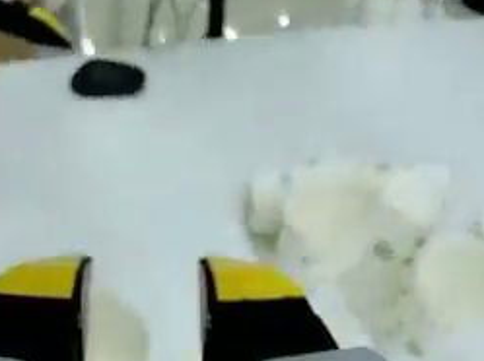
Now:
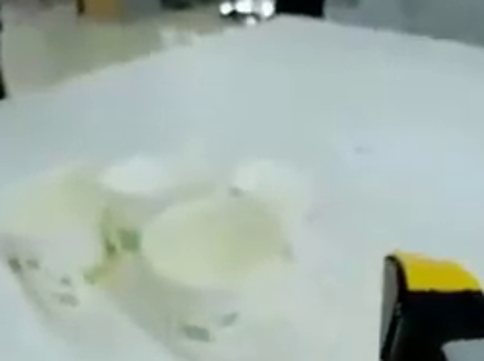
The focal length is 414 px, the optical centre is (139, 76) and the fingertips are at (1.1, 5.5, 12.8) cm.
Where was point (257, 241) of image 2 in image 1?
[480, 279]
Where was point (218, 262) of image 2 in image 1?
[445, 291]
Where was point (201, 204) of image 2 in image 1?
[457, 238]
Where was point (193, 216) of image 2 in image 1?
[452, 249]
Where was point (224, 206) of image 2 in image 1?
[473, 244]
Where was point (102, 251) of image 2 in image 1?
[359, 257]
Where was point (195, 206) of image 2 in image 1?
[454, 239]
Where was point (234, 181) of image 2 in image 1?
[479, 219]
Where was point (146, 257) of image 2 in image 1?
[396, 272]
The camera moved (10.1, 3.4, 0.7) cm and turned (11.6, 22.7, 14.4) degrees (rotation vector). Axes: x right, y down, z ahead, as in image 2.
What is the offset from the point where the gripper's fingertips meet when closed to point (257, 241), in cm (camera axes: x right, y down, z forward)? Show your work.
Match in image 1: (480, 279)
Lens distortion: too large to triangulate
Depth by eye ~ 19.6 cm
Right of the camera ~ 6.1 cm
Down from the camera ~ 8.6 cm
Offset = (right, down, depth) - fingertips = (6.1, 8.6, 19.6) - (1.1, 5.5, 12.8) = (5.0, 3.1, 6.8) cm
Between the fingers? no
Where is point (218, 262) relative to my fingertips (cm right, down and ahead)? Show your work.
Match in image 1: (445, 291)
Lens distortion: too large to triangulate
Depth by eye ~ 18.2 cm
Right of the camera ~ 3.8 cm
Down from the camera ~ 9.0 cm
Offset = (right, down, depth) - fingertips = (3.8, 9.0, 18.2) - (1.1, 5.5, 12.8) = (2.7, 3.5, 5.4) cm
Between the fingers? no
